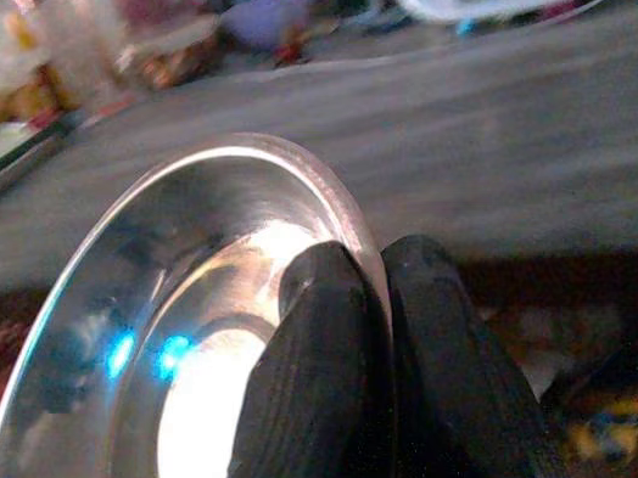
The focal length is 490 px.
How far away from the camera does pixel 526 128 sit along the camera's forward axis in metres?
0.34

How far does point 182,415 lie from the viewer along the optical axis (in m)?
0.16

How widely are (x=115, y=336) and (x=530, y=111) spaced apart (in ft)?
1.05

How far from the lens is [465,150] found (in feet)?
1.10

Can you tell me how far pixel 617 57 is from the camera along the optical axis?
15.78 inches

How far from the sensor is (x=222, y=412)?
14.9cm

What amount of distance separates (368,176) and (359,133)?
0.257ft

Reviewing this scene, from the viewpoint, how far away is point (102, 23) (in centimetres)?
67.5

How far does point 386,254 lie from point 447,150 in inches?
10.57

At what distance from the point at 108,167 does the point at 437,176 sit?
334mm

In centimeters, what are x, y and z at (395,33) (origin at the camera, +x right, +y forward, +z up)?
(9.7, 62.5, 26.2)

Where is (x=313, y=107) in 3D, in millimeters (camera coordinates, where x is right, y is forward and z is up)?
(-5, 480, 128)

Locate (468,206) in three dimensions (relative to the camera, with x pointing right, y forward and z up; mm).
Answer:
(85, 282, 19)

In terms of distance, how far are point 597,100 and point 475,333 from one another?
35.2 cm

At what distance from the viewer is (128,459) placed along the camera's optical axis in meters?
0.17

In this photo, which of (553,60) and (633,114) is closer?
(633,114)

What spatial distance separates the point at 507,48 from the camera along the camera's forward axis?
483mm

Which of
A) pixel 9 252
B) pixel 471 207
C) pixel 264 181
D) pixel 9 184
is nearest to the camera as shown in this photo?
pixel 264 181

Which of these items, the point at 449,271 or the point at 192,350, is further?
the point at 192,350

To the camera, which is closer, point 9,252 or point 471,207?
point 471,207

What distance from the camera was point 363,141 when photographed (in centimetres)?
38.8

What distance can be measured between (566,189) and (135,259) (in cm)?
22.6

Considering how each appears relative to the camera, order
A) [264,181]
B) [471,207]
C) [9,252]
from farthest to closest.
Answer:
[9,252], [471,207], [264,181]
